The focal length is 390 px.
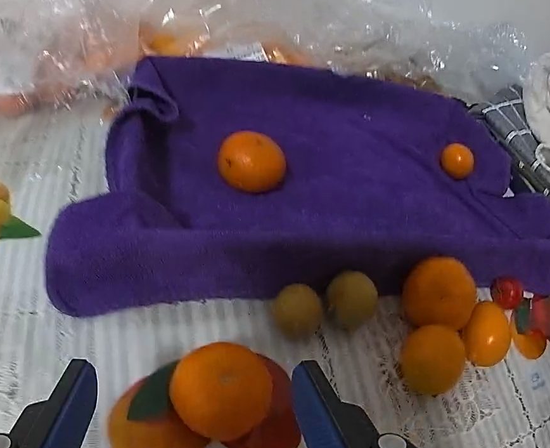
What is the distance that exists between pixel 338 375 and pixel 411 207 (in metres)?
0.148

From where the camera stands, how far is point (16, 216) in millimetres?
194

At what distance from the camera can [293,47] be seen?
1.149 ft

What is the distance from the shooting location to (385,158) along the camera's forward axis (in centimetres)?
31.3

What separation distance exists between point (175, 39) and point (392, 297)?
0.268 m

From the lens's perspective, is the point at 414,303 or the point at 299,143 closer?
the point at 414,303

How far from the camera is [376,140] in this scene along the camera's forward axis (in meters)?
0.330

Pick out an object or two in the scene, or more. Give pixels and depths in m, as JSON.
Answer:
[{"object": "mandarin", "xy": [221, 389], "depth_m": 0.131}]

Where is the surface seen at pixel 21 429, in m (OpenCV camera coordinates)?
(-0.055, 0.046, 0.064)

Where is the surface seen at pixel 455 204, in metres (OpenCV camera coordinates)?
(0.149, -0.019, 0.295)

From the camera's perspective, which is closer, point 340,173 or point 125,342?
point 125,342

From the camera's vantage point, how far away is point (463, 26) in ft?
1.486

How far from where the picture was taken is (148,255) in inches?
6.30

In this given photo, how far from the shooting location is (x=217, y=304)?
0.613 feet

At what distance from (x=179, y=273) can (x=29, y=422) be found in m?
0.106

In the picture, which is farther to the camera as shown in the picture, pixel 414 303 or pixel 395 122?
pixel 395 122

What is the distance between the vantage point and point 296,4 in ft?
1.155

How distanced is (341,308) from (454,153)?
0.209 metres
